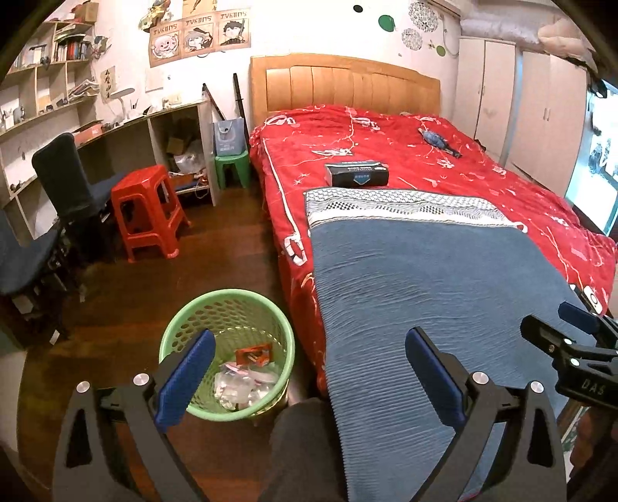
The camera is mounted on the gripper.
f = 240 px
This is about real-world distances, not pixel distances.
- How far is it from point column 418, row 183 over to point column 467, row 207? Roughly is fine.
- 18 centimeters
- Along the viewing direction, how far away is point column 268, row 193? Roughly is fine.
- 74 centimeters
- Compute the depth of point column 372, row 311 in camera coordinates. Roughly is fine.
- 31 centimeters
